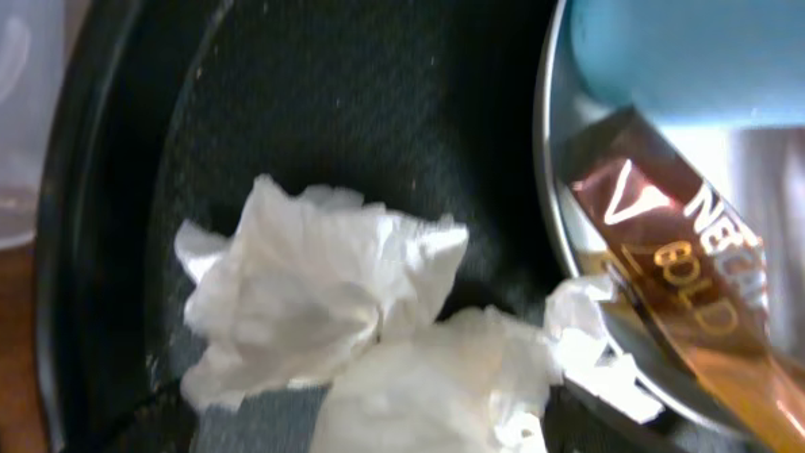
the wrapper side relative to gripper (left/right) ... right
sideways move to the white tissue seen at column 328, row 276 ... left 0.3 inches
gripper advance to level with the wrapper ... 1.1 inches
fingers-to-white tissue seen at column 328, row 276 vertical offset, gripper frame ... up 1.0 inches
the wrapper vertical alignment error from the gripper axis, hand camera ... up 0.7 inches
